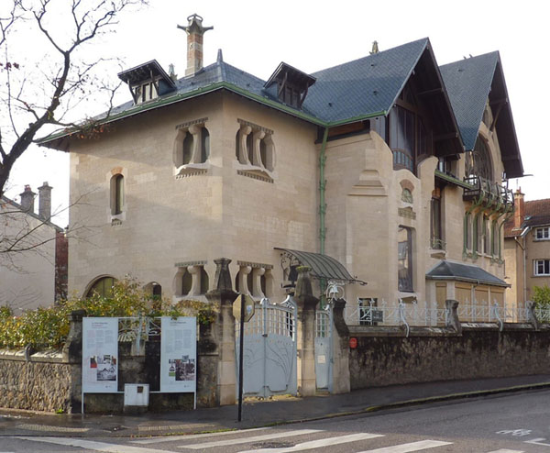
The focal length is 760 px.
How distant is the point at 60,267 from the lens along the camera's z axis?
37156 millimetres

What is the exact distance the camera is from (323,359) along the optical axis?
19.6 metres

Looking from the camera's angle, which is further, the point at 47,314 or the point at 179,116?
the point at 179,116

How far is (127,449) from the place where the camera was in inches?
454

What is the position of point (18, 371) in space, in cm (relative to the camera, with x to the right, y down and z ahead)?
(-604, 343, 1791)

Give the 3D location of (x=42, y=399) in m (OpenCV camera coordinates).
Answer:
(-5.22, 3.88, 17.06)

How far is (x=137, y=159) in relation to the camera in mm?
27750

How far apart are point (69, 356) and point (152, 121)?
1277 centimetres

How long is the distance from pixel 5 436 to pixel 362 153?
59.1 ft

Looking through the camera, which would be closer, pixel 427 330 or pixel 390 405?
pixel 390 405

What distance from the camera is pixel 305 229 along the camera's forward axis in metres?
28.2

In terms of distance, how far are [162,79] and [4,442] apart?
17.5m

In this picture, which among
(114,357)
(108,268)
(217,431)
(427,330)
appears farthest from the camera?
(108,268)

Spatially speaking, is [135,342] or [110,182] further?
[110,182]

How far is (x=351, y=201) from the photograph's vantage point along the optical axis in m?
28.4

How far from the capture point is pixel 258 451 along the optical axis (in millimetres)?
11211

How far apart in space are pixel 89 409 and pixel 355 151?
15.4 meters

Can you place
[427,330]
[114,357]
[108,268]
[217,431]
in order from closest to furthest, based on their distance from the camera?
[217,431]
[114,357]
[427,330]
[108,268]

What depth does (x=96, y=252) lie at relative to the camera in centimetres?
2864

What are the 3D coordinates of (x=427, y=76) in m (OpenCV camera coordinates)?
(6.28, -6.16, 31.22)

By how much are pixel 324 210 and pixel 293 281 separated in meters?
3.37

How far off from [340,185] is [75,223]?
1028 centimetres

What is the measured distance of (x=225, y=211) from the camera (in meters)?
25.0
